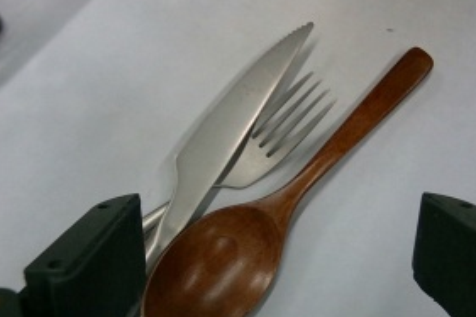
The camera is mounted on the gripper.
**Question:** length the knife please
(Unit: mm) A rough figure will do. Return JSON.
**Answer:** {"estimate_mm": 110}

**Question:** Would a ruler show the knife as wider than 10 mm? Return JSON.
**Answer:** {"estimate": true}

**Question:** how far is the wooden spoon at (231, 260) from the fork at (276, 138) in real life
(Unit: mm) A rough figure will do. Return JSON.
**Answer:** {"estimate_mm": 61}

